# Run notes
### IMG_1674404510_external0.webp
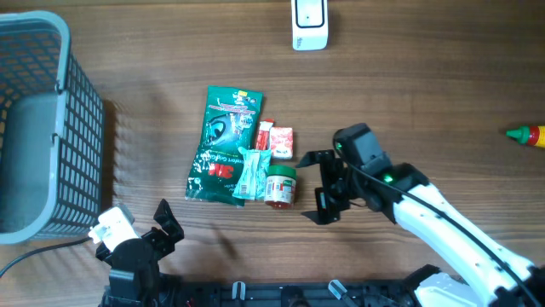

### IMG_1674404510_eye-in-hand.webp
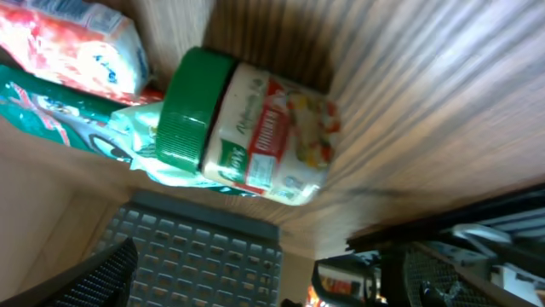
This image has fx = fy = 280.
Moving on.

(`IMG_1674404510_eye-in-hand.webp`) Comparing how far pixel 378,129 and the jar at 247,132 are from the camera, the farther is pixel 378,129.
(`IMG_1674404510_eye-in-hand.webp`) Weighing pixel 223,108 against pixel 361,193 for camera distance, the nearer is pixel 223,108.
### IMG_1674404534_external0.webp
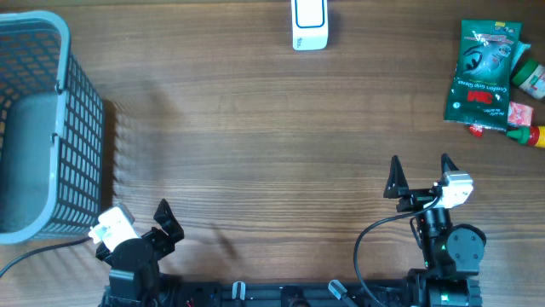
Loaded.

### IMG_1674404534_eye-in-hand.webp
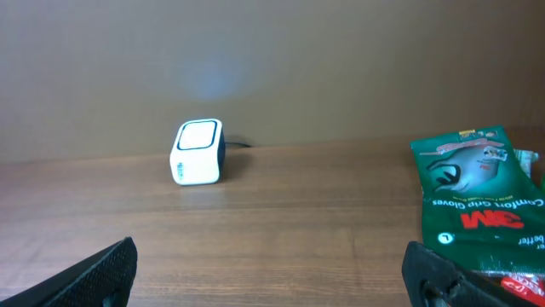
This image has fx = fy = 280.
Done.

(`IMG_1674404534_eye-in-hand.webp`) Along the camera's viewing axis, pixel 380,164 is 51.0 centimetres out.
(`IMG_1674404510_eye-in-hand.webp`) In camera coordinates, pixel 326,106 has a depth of 14.4 centimetres.
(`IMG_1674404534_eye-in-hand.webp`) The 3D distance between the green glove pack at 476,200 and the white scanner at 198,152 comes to 43.0 centimetres.
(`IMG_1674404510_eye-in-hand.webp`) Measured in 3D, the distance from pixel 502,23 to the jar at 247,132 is 11.1 centimetres.
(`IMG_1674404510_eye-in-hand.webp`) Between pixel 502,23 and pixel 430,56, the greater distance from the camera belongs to pixel 430,56.
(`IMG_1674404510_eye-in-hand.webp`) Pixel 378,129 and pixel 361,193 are 12.6 centimetres apart.
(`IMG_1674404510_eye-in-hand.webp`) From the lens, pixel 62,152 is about 45.5 centimetres away.
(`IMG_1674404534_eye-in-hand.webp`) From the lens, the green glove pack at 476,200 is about 35.9 centimetres away.
